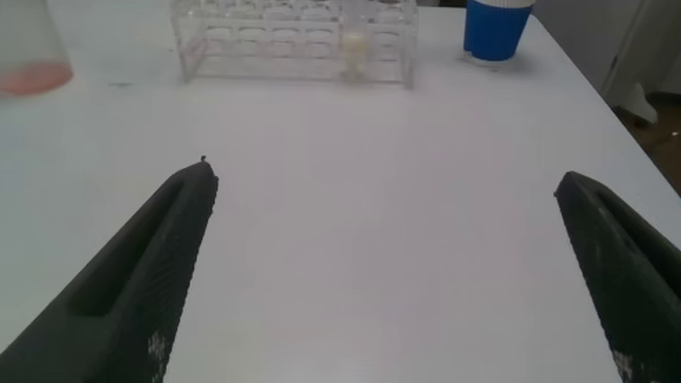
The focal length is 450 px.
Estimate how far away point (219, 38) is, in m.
0.46
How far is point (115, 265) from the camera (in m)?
0.08
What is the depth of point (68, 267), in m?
0.28
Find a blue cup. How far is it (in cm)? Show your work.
Position in the image: (501, 0)
Edge pixels: (466, 11), (527, 16)
Span in pixels = sqrt((527 - 466)^2 + (16 - 11)^2) = 61 px
Physical span ≈ 6.3 cm
Depth = focal length * physical span / span in pixels = 450 * 6.3 / 61 = 46.5 cm
